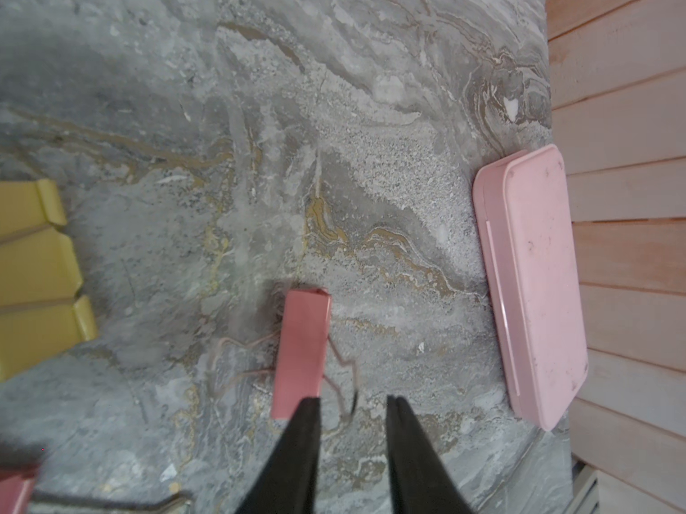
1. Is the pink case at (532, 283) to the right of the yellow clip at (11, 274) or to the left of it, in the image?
Right
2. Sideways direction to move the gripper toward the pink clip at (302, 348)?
Left
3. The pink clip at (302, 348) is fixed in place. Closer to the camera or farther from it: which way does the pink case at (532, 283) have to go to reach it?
Closer
